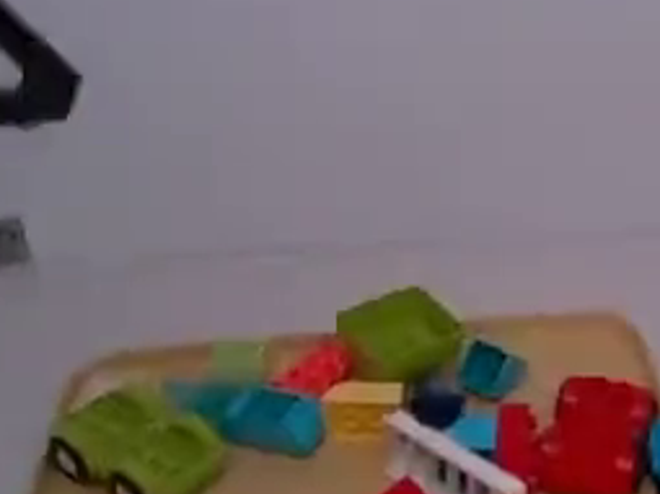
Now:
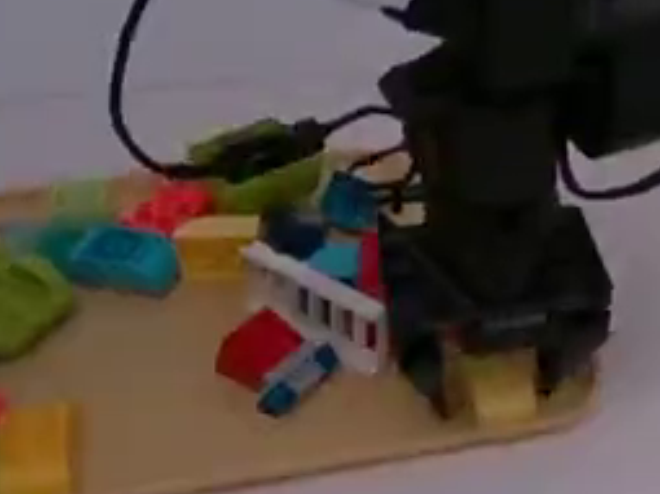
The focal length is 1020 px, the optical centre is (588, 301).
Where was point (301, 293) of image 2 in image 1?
[440, 464]
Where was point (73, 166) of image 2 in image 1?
[239, 328]
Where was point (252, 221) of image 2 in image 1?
[396, 388]
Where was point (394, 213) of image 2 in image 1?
[531, 382]
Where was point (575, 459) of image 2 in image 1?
out of view
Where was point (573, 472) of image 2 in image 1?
out of view
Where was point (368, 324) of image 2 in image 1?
out of view
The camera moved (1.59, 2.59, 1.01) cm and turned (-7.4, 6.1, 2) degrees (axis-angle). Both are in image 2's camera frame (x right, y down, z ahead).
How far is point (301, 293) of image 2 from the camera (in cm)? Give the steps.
Same point in image 1: (440, 464)
Lens distortion: small
With the camera's turn undone = (440, 464) rotated by (7.4, -6.1, -2) degrees = (333, 340)
Parallax in y = 340 - 293 = 47 px
Pixels from centre = 340 - 301 = 39 px
Depth = (focal length * move down - pixels from centre * move ahead) / parallax = (1020 * 2.59 - 39 * 1.01) / 47 = (2641.8 - 39.39) / 47 = 2602.41 / 47 = 55.4 cm
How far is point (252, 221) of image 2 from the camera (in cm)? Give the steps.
Same point in image 1: (396, 388)
Lens distortion: small
With the camera's turn undone = (396, 388) rotated by (7.4, -6.1, -2) degrees = (282, 265)
Parallax in y = 265 - 221 = 44 px
Pixels from centre = 265 - 301 = -36 px
Depth = (focal length * move down - pixels from centre * move ahead) / parallax = (1020 * 2.59 - (-36) * 1.01) / 44 = (2641.8 - (-36.36)) / 44 = 2678.16 / 44 = 60.9 cm
